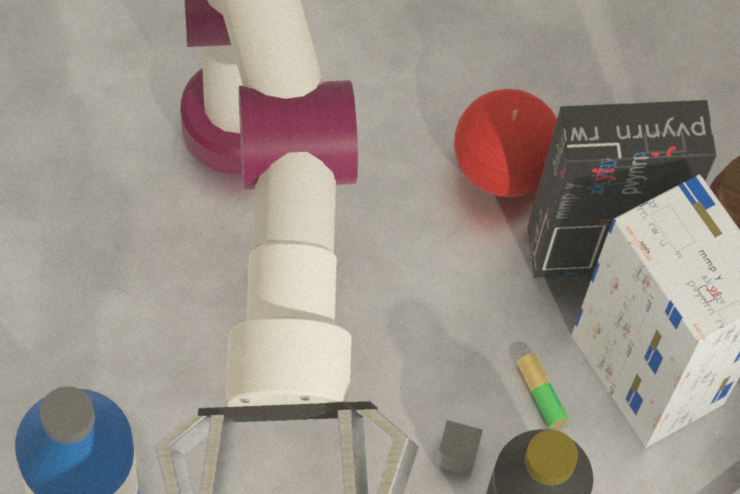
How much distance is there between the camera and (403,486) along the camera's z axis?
1111 millimetres

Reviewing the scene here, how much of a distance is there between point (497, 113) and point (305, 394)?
1.143 ft

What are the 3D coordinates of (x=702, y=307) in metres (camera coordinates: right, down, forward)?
(0.194, 0.035, 1.210)

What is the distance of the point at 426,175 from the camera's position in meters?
1.440

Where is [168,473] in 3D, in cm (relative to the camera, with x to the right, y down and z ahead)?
(-11.0, 12.3, 113.0)

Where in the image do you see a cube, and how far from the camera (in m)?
[459, 448], 1.330 m

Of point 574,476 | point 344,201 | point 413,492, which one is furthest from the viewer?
point 344,201

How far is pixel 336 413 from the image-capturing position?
1120 millimetres

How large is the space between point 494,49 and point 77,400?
463 millimetres

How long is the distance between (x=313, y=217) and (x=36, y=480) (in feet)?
0.747

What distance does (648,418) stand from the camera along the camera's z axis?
4.370 ft

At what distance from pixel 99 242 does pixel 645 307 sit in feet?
1.261

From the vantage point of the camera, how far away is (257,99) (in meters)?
1.160

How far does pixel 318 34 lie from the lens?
4.868ft

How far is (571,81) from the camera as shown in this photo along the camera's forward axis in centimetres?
147.8

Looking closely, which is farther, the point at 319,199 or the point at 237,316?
the point at 237,316

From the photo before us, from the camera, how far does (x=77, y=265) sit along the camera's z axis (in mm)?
1397

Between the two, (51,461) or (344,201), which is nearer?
(51,461)
